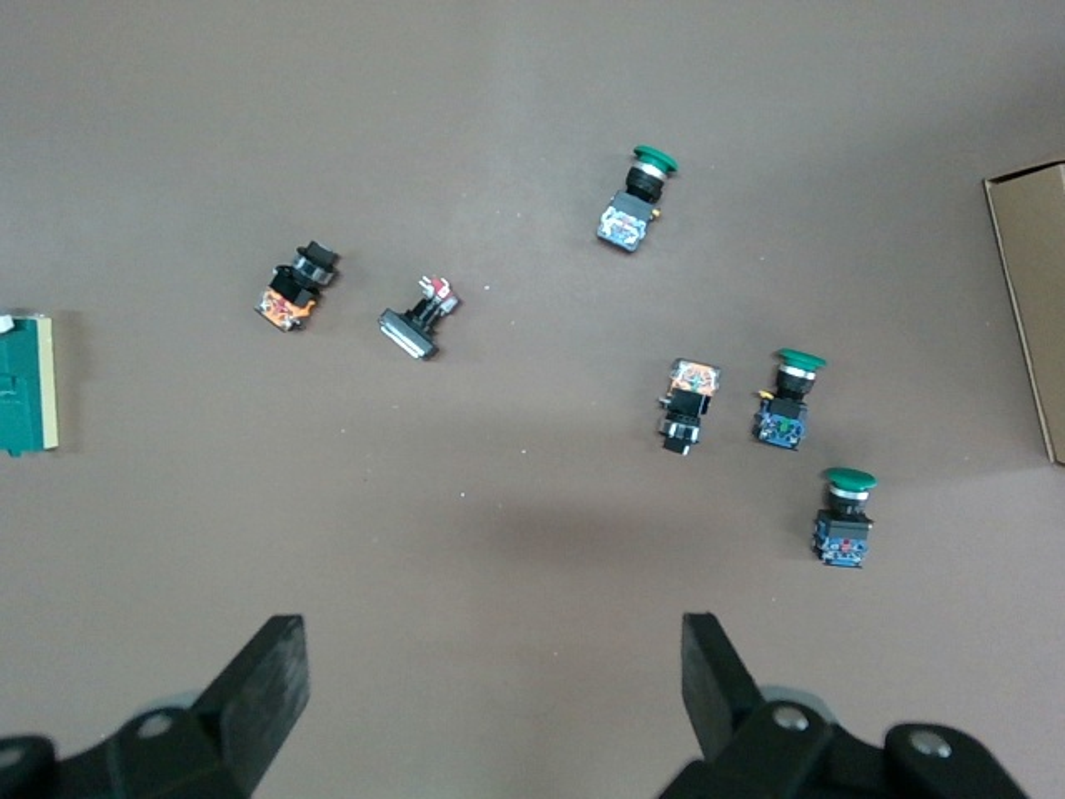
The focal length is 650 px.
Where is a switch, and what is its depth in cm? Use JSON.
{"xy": [29, 383], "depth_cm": 56.2}
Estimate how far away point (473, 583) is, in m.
0.586
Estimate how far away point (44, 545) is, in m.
0.614
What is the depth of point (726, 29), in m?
0.511
